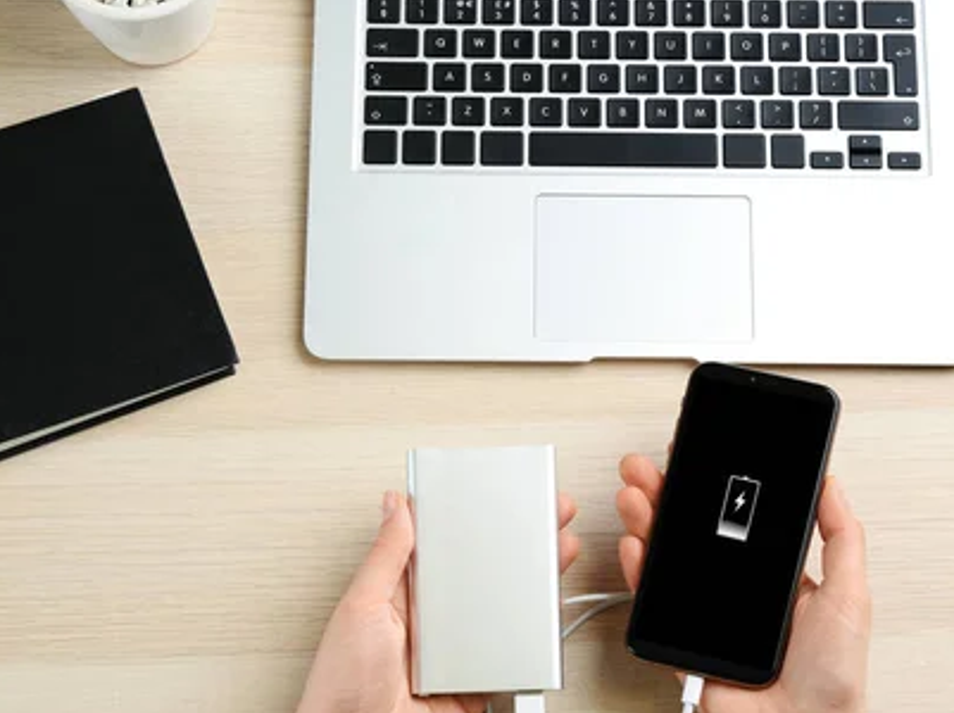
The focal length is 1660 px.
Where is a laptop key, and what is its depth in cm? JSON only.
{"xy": [624, 150], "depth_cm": 82.6}
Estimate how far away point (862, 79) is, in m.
0.834
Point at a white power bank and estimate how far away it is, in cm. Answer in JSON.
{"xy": [484, 571], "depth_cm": 75.8}
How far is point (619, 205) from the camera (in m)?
0.825
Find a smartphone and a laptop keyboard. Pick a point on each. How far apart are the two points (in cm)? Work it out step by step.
Smartphone: at (733, 524), depth ≈ 77.6 cm
Laptop keyboard: at (638, 72), depth ≈ 83.3 cm
Offset across the image ≈ 22.6 cm
Depth offset = 83.3 - 77.6 = 5.7 cm
Distance = sqrt(offset across the image^2 + depth offset^2) = sqrt(22.6^2 + 5.7^2) = 23.3 cm
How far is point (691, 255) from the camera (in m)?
0.820
